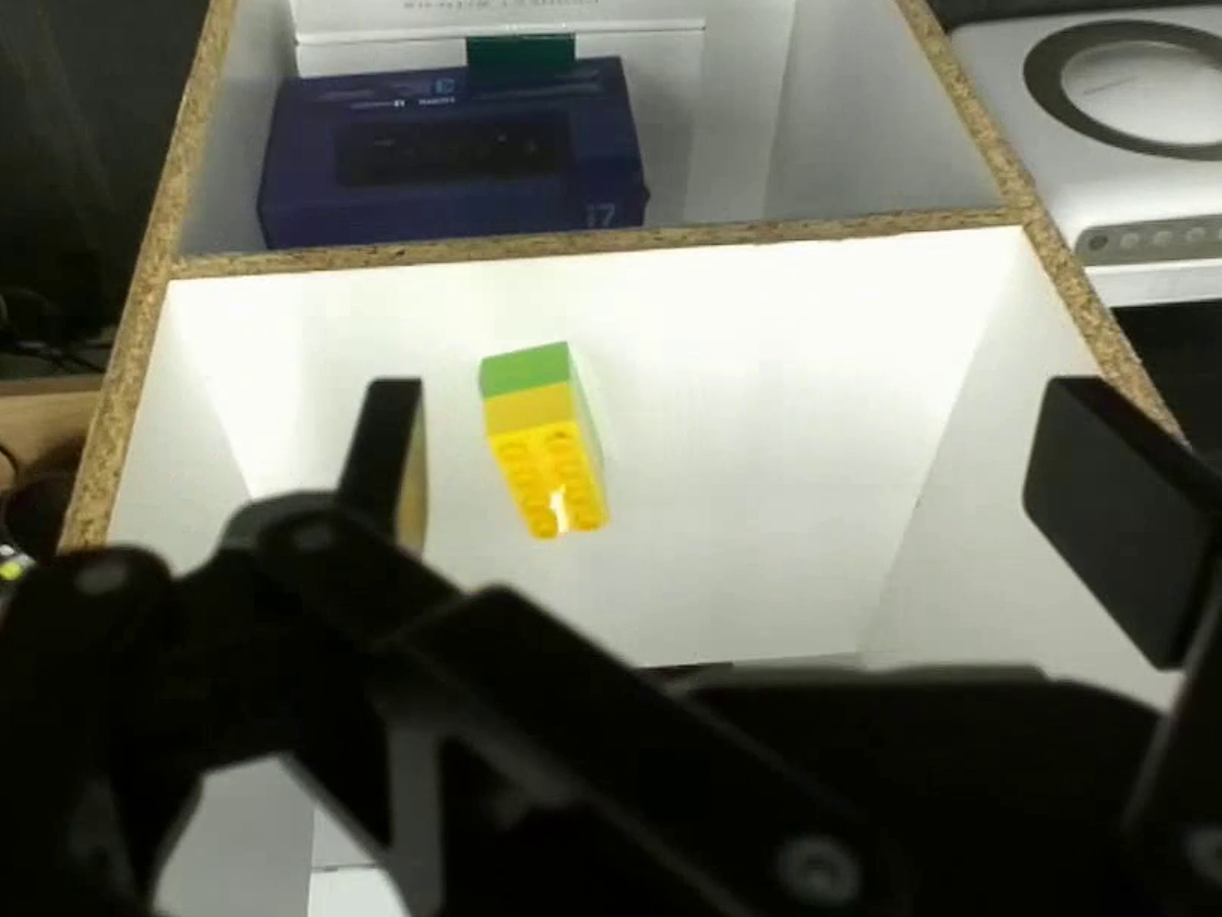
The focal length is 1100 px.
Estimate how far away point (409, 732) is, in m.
0.097
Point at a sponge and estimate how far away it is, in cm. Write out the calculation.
Position in the image: (549, 442)
Edge pixels: (519, 351), (560, 534)
Apparent size = √((560 − 519)² + (534 − 351)²) = 188 px
True size ≈ 6.6 cm
Distance = focal length × true size / apparent size = 1100 × 6.6 / 188 = 38.6 cm
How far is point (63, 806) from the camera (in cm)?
7.7
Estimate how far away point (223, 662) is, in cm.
10.9
